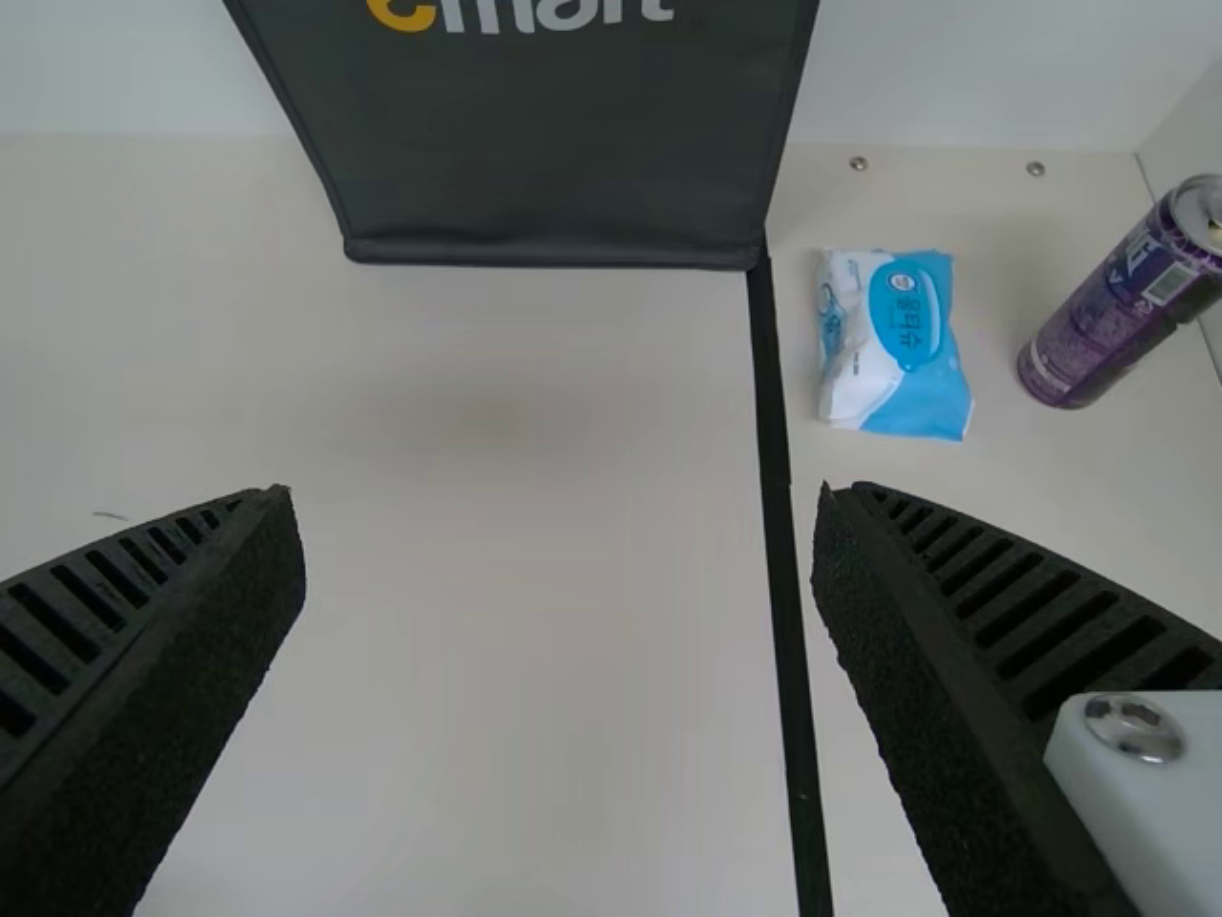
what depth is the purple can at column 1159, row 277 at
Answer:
38.3 cm
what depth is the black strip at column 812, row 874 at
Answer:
38.1 cm
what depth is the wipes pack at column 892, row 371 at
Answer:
44.8 cm
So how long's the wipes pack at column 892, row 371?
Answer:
11.8 cm
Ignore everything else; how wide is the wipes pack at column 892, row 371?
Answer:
8.2 cm
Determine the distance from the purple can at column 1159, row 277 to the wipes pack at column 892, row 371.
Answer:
13.9 cm
